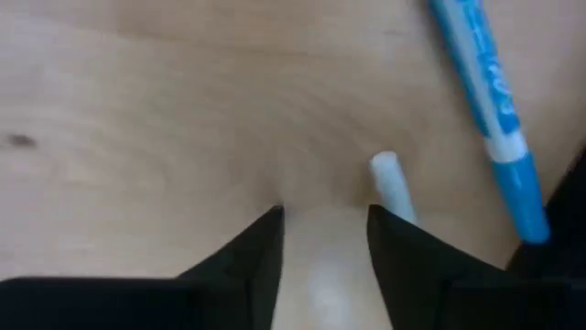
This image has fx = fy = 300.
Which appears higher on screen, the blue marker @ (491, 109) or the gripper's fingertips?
the blue marker @ (491, 109)
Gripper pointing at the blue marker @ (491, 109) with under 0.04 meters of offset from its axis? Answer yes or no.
no
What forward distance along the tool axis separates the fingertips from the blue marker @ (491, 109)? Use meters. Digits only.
0.01
